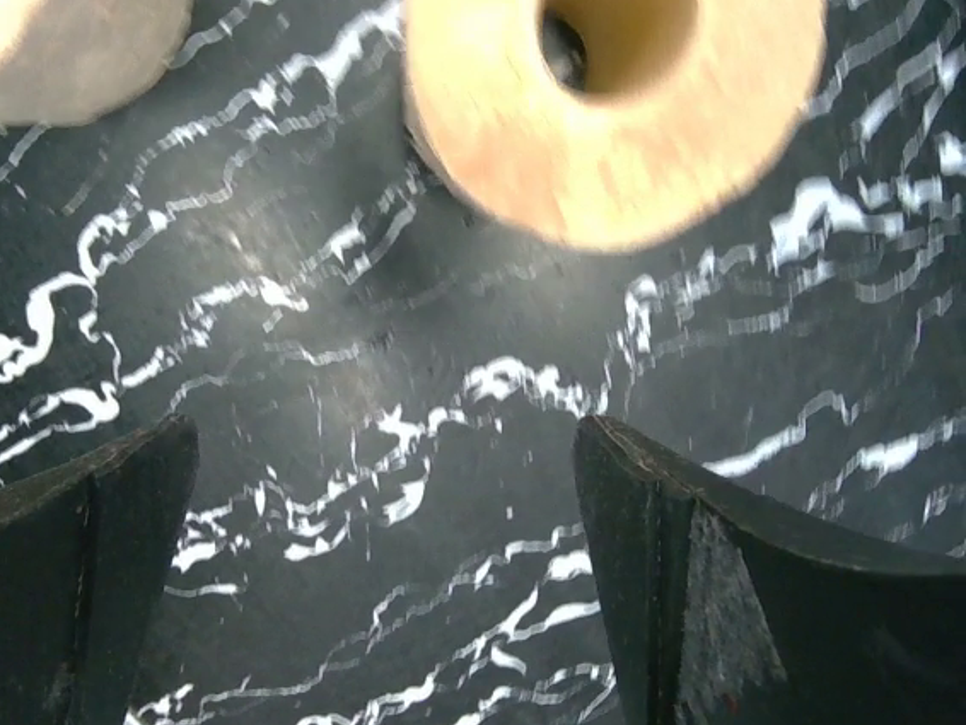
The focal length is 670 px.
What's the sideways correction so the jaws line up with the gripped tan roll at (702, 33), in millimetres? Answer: 80 millimetres to the right
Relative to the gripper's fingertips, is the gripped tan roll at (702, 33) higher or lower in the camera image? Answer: Higher
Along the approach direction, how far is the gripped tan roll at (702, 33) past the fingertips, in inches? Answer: Approx. 3.3 inches
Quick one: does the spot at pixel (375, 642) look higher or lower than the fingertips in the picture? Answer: Lower
